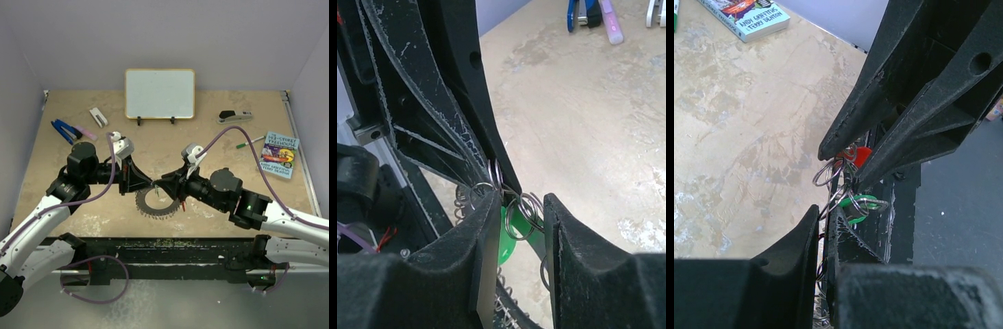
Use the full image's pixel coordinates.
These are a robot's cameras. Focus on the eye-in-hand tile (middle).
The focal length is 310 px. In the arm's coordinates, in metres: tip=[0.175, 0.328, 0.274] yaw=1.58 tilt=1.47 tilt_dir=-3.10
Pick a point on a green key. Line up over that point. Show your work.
Green key: pixel (505, 245)
Going straight down, the gripper lands at: (529, 211)
Offset right in the image: about -0.016 m
Offset up in the image: about -0.014 m
Image right, in the arm's axes = (cos(yaw), sin(yaw)) = (cos(1.58), sin(1.58)) = (-0.009, 1.000)
Image up, in the arm's axes = (-sin(yaw), cos(yaw)) = (-1.000, -0.009)
Move = offset right * image right + offset up * image up = -0.016 * (-0.009, 1.000) + (-0.014) * (-1.000, -0.009) = (0.014, -0.016) m
Goal = tip + move = (0.175, 0.328) + (0.014, -0.016) = (0.189, 0.312) m
Length of the move = sqrt(0.014^2 + (-0.016)^2) = 0.021 m
Lined up to begin with (within 0.02 m)? 0.021 >= 0.02, so no
